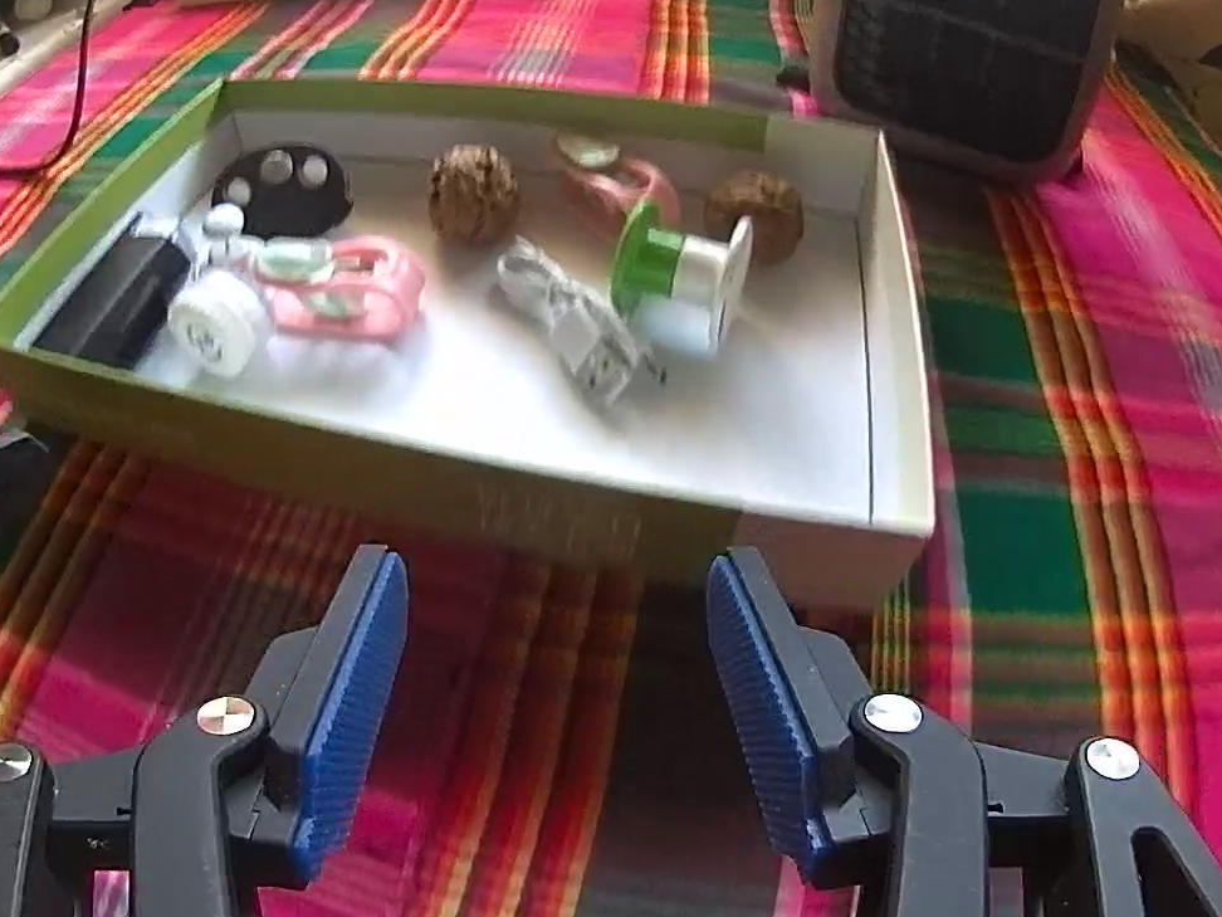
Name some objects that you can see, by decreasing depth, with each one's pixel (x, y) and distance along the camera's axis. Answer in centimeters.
1. pink plastic clip: [604, 184]; 22.5 cm
2. pink plastic clip: [371, 288]; 20.1 cm
3. white USB cable: [599, 351]; 19.2 cm
4. green and white spool: [684, 291]; 19.2 cm
5. white round cap: [218, 318]; 18.5 cm

